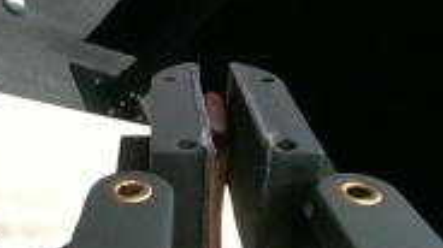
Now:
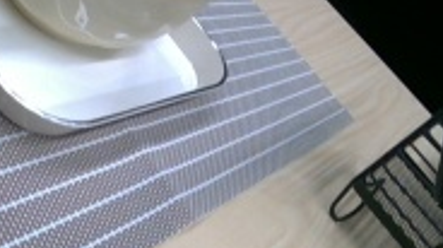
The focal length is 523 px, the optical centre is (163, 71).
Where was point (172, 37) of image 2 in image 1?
out of view
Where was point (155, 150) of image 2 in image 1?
out of view
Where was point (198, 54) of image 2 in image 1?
out of view
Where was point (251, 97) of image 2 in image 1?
out of view
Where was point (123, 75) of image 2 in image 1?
out of view
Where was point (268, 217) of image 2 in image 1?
out of view
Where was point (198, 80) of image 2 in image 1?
out of view
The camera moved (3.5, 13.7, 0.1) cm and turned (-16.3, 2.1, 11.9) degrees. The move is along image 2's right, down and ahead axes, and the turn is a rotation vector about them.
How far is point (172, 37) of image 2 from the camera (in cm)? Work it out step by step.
Same point in image 1: out of view, so can't triangulate
Depth: about 31.5 cm
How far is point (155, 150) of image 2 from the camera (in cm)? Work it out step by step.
Same point in image 1: out of view, so can't triangulate
Depth: about 24.6 cm
